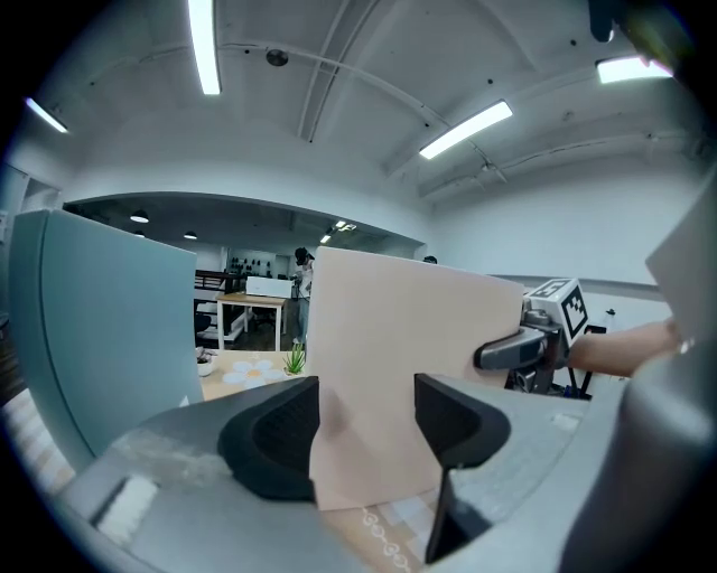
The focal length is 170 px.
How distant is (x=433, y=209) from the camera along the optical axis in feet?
10.93

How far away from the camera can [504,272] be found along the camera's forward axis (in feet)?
6.88

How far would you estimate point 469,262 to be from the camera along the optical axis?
2.61 m

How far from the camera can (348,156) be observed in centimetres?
249.6

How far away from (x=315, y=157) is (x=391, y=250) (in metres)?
3.04

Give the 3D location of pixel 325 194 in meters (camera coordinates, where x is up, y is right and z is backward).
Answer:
(1.577, -0.631, -2.439)

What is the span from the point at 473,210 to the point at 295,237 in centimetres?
544.2

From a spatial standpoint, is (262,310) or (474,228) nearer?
(474,228)

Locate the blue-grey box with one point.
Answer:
(101,325)

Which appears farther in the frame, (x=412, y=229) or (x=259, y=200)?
(x=412, y=229)

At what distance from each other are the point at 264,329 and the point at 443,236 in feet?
12.89

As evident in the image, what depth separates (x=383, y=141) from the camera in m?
2.19

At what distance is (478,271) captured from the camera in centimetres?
246.5

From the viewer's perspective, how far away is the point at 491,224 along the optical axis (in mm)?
2256

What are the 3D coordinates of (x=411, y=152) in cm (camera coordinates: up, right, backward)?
(225.1, 74.7, -220.6)

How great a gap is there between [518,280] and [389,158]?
116.04 inches

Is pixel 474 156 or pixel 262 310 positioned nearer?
pixel 474 156

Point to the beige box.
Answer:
[392, 336]

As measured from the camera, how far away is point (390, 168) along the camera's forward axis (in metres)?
2.70
